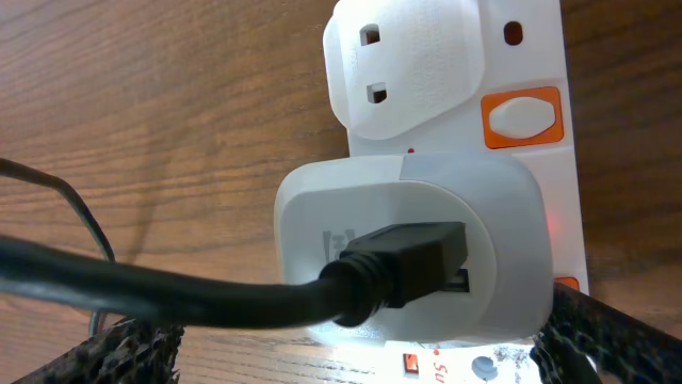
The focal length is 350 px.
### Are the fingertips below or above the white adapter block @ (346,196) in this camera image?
below

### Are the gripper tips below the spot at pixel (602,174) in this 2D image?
yes

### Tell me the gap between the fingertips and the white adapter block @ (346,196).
3.6 cm

